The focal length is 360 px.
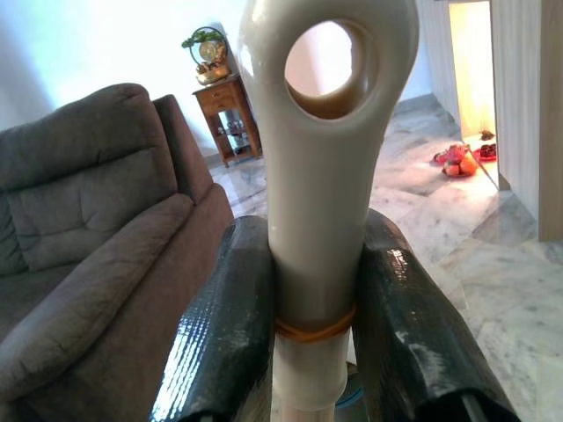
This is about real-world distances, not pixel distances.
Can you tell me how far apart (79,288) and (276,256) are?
0.886 metres

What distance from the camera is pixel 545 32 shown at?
0.876 metres

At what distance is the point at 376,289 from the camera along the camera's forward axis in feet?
0.218

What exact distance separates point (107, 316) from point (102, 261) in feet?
0.480

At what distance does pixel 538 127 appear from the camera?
1.008 metres

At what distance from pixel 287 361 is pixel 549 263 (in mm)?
1291

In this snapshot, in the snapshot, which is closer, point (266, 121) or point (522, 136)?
point (266, 121)

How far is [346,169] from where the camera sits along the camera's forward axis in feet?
0.202

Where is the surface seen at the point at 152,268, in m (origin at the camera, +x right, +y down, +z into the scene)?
(-0.332, 0.147, 0.914)

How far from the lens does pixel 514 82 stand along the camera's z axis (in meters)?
1.135

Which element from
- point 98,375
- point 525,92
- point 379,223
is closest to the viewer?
point 379,223

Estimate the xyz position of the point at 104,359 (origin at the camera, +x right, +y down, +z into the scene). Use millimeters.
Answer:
(-393, 327, 788)

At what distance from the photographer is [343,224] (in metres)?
0.067

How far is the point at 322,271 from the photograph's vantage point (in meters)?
0.072

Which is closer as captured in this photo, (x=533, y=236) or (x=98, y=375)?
(x=98, y=375)

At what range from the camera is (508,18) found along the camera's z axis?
3.607 feet

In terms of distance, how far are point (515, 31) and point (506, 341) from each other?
2.932 ft

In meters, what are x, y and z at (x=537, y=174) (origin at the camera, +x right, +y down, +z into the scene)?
(0.767, -0.110, 1.069)

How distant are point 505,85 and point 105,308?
1393 mm

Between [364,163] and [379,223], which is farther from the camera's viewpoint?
[379,223]

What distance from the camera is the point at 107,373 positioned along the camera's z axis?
79.3 centimetres

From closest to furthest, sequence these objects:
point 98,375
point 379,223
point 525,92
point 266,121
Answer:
point 266,121 → point 379,223 → point 98,375 → point 525,92

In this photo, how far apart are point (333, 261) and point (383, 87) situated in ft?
0.110
